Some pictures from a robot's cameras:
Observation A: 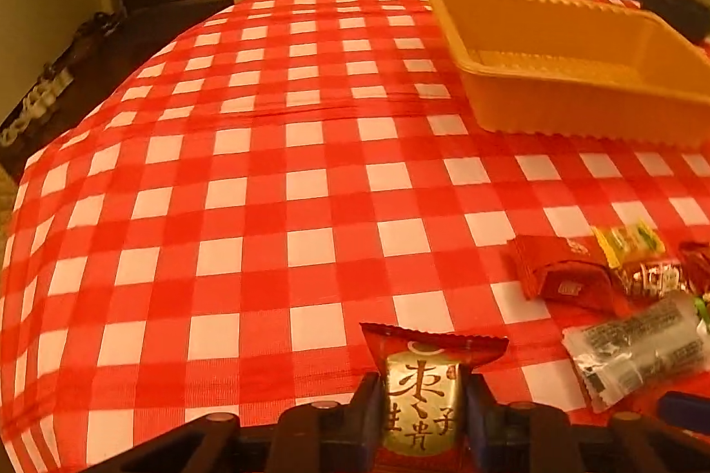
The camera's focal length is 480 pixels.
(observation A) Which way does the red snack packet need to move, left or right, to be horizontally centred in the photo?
left
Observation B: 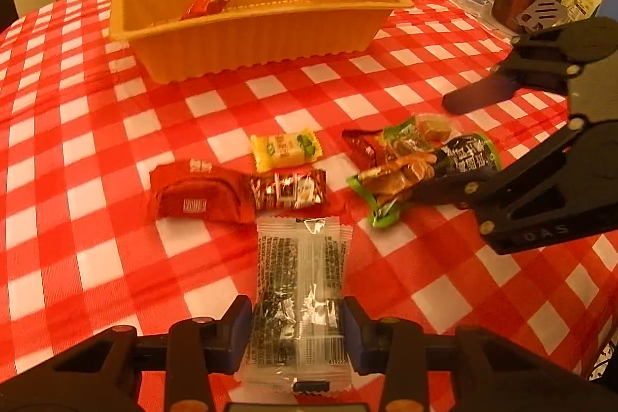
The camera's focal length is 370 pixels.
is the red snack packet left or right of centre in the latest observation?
left
